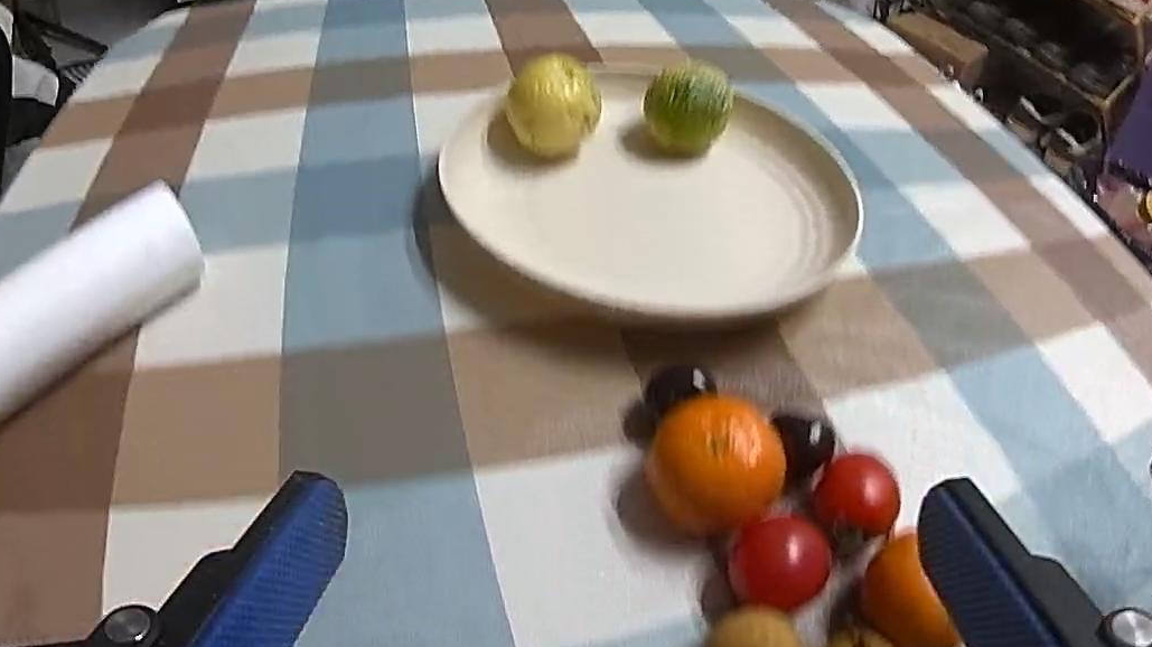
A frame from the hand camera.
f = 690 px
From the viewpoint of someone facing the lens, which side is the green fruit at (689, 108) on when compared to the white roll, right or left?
Left
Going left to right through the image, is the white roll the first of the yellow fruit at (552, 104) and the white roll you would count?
Yes
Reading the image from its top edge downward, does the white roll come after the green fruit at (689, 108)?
Yes
